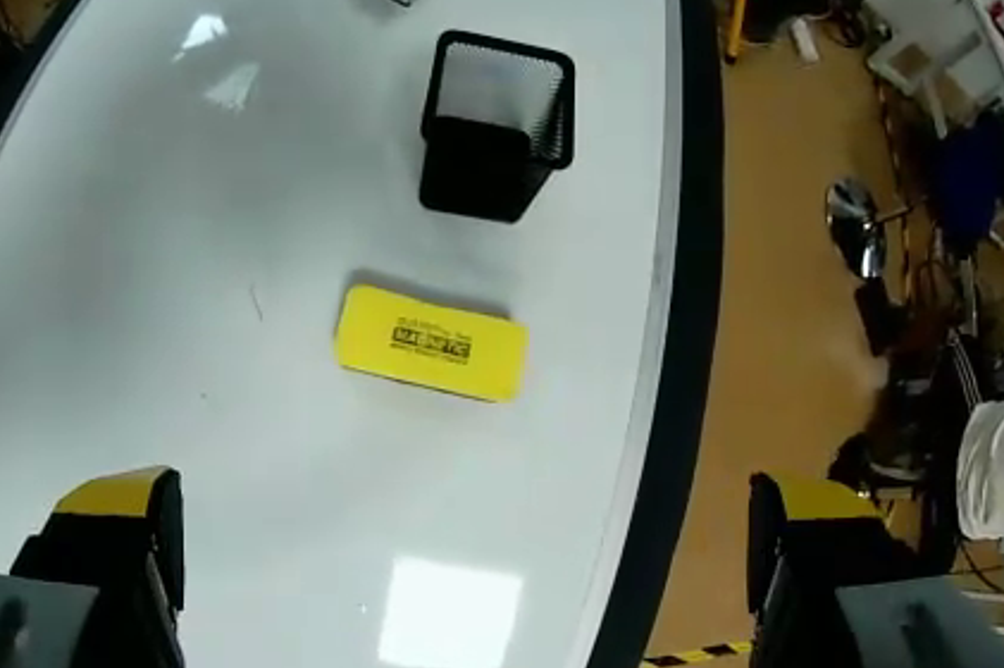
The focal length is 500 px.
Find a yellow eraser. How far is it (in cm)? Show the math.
Pixel: (392, 335)
Edge pixels: (338, 322), (521, 367)
Span in the image = √((521 − 338)² + (367 − 322)²) = 188 px
True span ≈ 11.0 cm
Depth = focal length × true span ÷ span in the image = 500 × 11.0 ÷ 188 = 29.3 cm
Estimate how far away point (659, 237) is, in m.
0.357
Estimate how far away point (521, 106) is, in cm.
32.2
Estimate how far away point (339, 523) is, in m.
0.276
